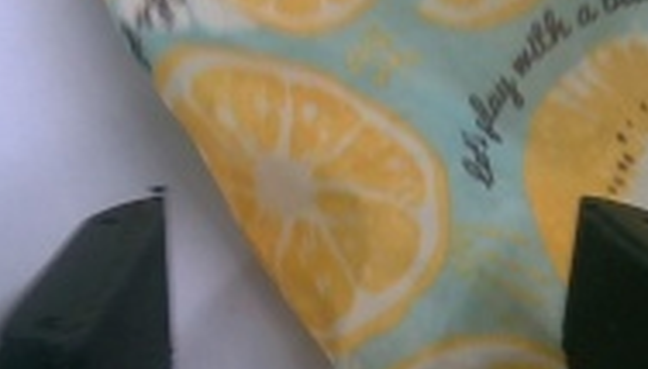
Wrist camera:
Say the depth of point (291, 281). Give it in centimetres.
Approximately 10.5 cm.
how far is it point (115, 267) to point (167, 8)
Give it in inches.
Around 2.5 in, point to point.
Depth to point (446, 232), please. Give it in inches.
It's 4.4 in away.
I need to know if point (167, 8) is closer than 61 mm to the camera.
No.
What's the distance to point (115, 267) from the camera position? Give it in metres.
The camera is 0.078 m from point (115, 267).
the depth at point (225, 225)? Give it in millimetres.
Looks like 123 mm.
